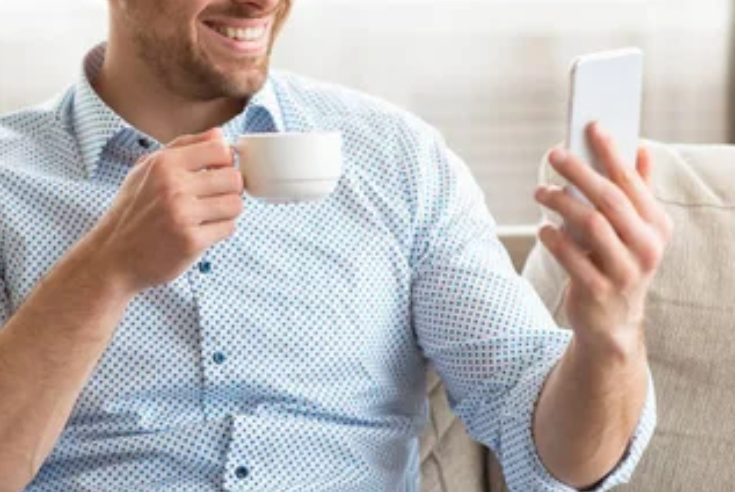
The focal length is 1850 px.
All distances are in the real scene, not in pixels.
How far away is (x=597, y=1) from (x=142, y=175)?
1.96 metres

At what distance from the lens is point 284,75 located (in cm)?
213

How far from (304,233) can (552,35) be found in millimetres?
1632

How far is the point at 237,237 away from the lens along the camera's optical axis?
1950 mm

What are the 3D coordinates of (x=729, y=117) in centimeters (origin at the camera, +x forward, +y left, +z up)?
(340, -65, 23)

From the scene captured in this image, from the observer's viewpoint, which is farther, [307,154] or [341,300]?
[341,300]

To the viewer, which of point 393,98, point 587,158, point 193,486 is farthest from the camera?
point 393,98

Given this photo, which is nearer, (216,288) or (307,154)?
(307,154)

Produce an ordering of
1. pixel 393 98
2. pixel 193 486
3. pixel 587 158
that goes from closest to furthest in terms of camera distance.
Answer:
pixel 587 158, pixel 193 486, pixel 393 98

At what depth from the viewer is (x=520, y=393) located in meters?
1.89

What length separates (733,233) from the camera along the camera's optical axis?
219 cm

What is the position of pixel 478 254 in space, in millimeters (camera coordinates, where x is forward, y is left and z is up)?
(2003, -119, -9)

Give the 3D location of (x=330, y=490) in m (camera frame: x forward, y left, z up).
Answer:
(1.94, 0.04, -0.25)

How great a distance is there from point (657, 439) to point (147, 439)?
2.00ft

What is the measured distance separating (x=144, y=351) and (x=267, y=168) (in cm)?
37

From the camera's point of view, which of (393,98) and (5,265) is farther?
(393,98)

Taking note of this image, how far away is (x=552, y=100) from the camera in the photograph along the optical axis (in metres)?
3.53

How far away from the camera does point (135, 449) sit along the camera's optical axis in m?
1.89

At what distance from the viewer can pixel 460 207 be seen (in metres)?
2.04

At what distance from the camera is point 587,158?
1.55 metres

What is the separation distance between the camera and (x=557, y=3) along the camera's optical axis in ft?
11.4

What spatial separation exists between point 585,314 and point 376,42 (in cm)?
190

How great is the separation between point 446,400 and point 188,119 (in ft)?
1.49
